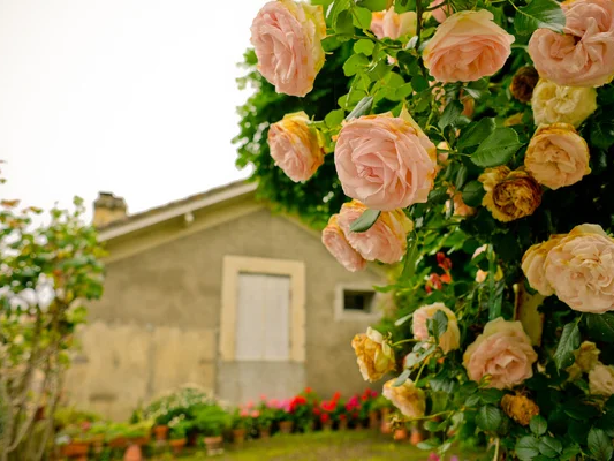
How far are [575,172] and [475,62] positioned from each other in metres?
0.30

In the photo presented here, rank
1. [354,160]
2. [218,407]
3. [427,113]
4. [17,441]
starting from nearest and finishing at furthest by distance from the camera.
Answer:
[354,160]
[427,113]
[17,441]
[218,407]

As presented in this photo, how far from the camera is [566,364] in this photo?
2.32 feet

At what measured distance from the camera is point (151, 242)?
23.6ft

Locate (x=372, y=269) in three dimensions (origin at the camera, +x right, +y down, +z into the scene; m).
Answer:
(1.36, 0.80, 8.58)

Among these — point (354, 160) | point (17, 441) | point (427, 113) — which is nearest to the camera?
point (354, 160)

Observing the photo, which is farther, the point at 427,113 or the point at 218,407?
the point at 218,407

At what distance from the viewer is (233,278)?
746 cm

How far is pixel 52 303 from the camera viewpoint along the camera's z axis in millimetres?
3672

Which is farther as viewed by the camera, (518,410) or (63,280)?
(63,280)

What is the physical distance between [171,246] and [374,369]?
6.82 meters

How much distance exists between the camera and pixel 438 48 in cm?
60

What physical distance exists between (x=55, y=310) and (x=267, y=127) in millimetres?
2601

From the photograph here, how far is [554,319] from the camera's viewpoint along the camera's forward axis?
943 millimetres

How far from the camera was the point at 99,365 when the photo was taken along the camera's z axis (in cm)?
640

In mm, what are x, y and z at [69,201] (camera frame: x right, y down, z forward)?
(-2169, -269, 3898)

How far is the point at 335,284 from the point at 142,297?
11.3ft

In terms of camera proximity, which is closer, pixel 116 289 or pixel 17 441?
pixel 17 441

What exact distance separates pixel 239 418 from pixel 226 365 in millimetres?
909

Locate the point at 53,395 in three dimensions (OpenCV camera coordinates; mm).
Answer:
(-2596, 1696, 4374)

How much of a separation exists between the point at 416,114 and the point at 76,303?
697 cm

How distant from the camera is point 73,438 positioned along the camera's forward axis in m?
5.31

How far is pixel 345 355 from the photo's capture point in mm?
7784
